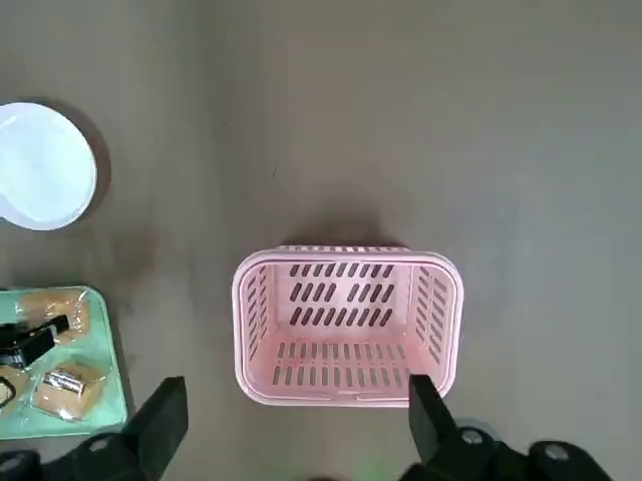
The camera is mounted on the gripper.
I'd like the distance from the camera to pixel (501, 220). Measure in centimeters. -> 59.1 cm.
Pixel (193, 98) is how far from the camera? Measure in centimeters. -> 56.0 cm.
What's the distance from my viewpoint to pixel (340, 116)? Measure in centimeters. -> 56.2 cm.
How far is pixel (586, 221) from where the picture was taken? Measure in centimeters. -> 58.9 cm.
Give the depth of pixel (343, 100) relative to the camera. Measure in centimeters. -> 55.7 cm.
